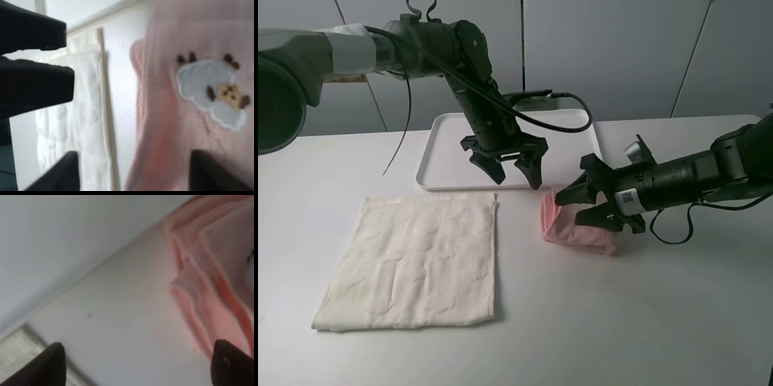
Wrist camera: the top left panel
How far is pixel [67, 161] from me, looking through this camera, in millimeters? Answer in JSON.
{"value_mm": 105}

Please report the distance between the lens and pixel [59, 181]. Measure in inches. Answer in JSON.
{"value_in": 3.5}

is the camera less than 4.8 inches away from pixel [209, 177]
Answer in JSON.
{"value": true}

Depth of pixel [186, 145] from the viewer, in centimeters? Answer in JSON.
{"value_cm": 12.1}

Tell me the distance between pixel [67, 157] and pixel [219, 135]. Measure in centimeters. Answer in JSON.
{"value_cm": 7.0}

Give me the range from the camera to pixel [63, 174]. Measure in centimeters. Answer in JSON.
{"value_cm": 9.3}

